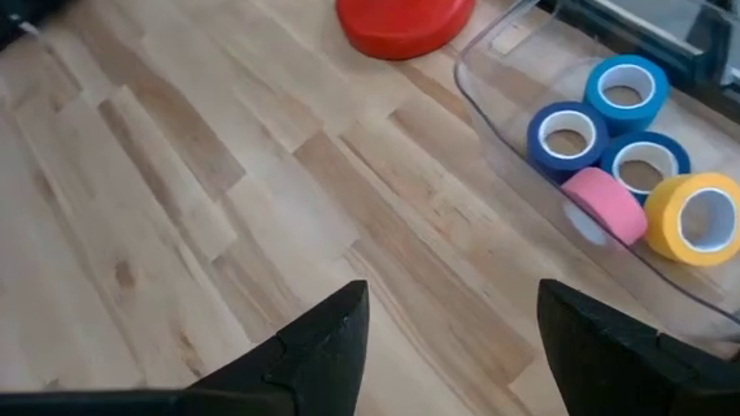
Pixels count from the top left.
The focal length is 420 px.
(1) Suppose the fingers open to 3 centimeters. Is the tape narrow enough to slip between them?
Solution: No.
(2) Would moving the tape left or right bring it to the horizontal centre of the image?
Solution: Left.
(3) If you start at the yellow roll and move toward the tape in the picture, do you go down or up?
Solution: Up.
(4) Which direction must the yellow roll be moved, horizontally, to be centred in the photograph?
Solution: Left.
